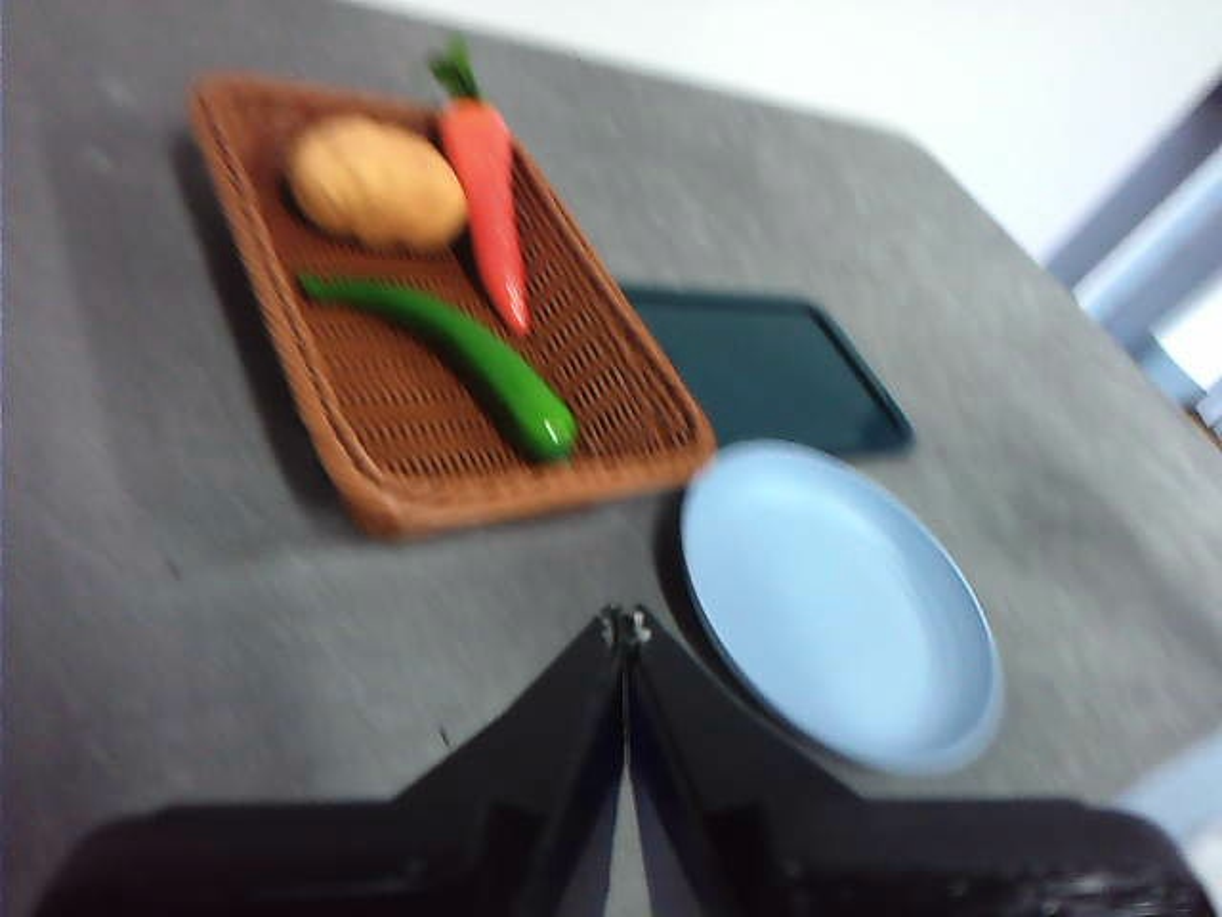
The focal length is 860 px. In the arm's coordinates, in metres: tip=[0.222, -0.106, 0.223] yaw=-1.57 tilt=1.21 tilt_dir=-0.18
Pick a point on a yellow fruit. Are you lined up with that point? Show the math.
Yellow fruit: pixel (377, 182)
Spot straight below the gripper: below the image
Offset right in the image ~ -0.076 m
Offset up in the image ~ 0.344 m
Image right, in the arm's axes = (cos(yaw), sin(yaw)) = (cos(-1.57), sin(-1.57)) = (0.001, -1.000)
Image up, in the arm's axes = (-sin(yaw), cos(yaw)) = (1.000, 0.001)
Move = offset right * image right + offset up * image up = -0.076 * (0.001, -1.000) + 0.344 * (1.000, 0.001) = (0.344, 0.076) m
New position = tip + move = (0.222, -0.106) + (0.344, 0.076) = (0.566, -0.030) m
Distance to move = sqrt(0.344**2 + 0.076**2) = 0.352 m
Lined up (within 0.02 m)? 0.352 >= 0.02, so no
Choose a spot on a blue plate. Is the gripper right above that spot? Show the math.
Blue plate: pixel (841, 612)
Spot straight below the gripper: below the image
Offset right in the image ~ 0.229 m
Offset up in the image ~ 0.215 m
Image right, in the arm's axes = (cos(yaw), sin(yaw)) = (cos(-1.57), sin(-1.57)) = (0.001, -1.000)
Image up, in the arm's axes = (-sin(yaw), cos(yaw)) = (1.000, 0.001)
Move = offset right * image right + offset up * image up = 0.229 * (0.001, -1.000) + 0.215 * (1.000, 0.001) = (0.215, -0.229) m
New position = tip + move = (0.222, -0.106) + (0.215, -0.229) = (0.437, -0.335) m
Distance to move = sqrt(0.215**2 + (-0.229)**2) = 0.314 m
Lined up (within 0.02 m)? 0.314 >= 0.02, so no
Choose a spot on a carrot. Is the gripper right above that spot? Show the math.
Carrot: pixel (487, 182)
Spot straight below the gripper: below the image
Offset right in the image ~ -0.022 m
Offset up in the image ~ 0.388 m
Image right, in the arm's axes = (cos(yaw), sin(yaw)) = (cos(-1.57), sin(-1.57)) = (0.001, -1.000)
Image up, in the arm's axes = (-sin(yaw), cos(yaw)) = (1.000, 0.001)
Move = offset right * image right + offset up * image up = -0.022 * (0.001, -1.000) + 0.388 * (1.000, 0.001) = (0.388, 0.022) m
New position = tip + move = (0.222, -0.106) + (0.388, 0.022) = (0.610, -0.084) m
Distance to move = sqrt(0.388**2 + 0.022**2) = 0.389 m
Lined up (within 0.02 m)? 0.389 >= 0.02, so no
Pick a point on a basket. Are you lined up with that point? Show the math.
Basket: pixel (411, 501)
Spot straight below the gripper: below the image
Offset right in the image ~ -0.021 m
Offset up in the image ~ 0.144 m
Image right, in the arm's axes = (cos(yaw), sin(yaw)) = (cos(-1.57), sin(-1.57)) = (0.001, -1.000)
Image up, in the arm's axes = (-sin(yaw), cos(yaw)) = (1.000, 0.001)
Move = offset right * image right + offset up * image up = -0.021 * (0.001, -1.000) + 0.144 * (1.000, 0.001) = (0.144, 0.021) m
New position = tip + move = (0.222, -0.106) + (0.144, 0.021) = (0.366, -0.085) m
Distance to move = sqrt(0.144**2 + 0.021**2) = 0.146 m
Lined up (within 0.02 m)? 0.146 >= 0.02, so no
